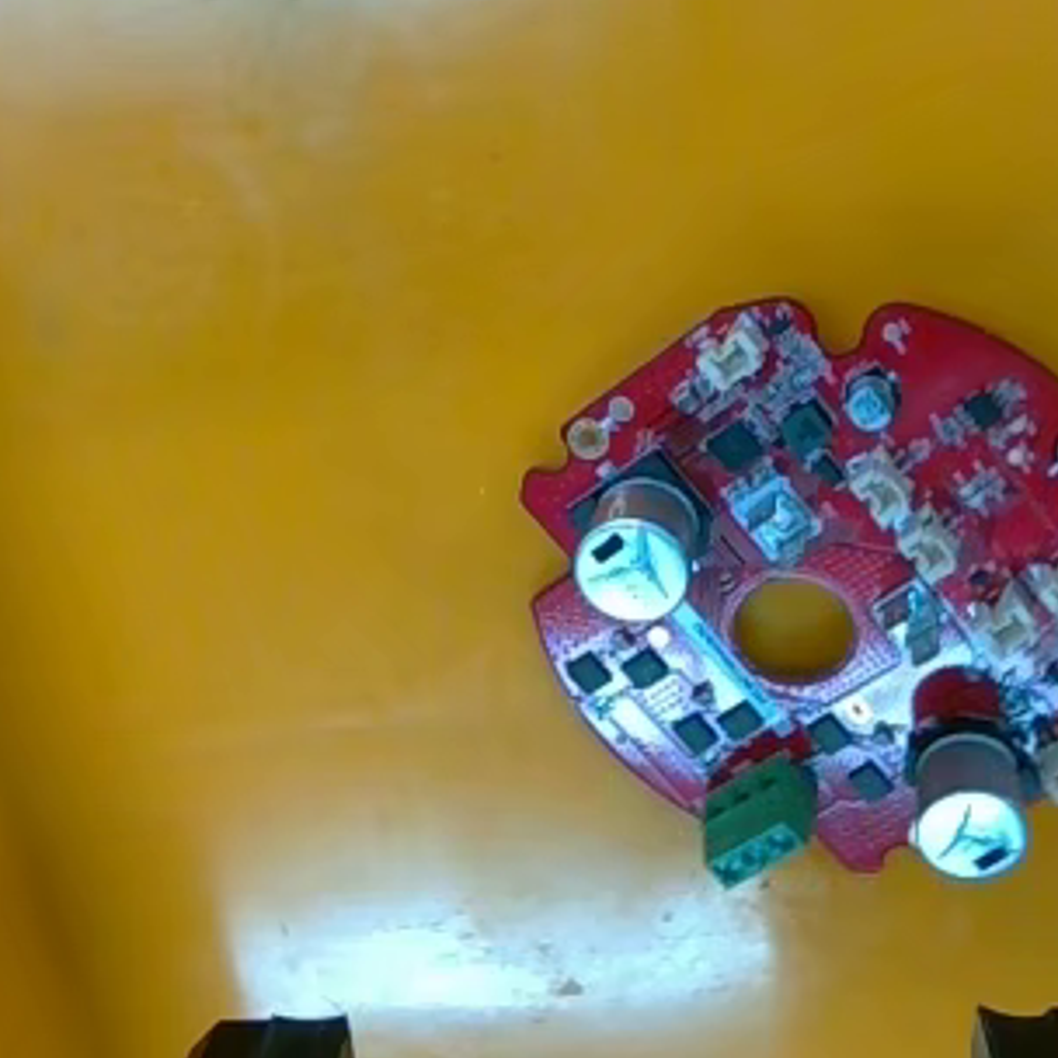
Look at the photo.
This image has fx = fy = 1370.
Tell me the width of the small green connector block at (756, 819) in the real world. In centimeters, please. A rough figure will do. I'd say 2 centimeters.
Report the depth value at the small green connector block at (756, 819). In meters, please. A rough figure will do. Maybe 0.21 meters.
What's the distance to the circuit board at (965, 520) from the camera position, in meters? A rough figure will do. The camera is 0.19 meters from the circuit board at (965, 520).
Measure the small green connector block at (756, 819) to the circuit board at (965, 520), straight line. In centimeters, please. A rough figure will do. 6 centimeters
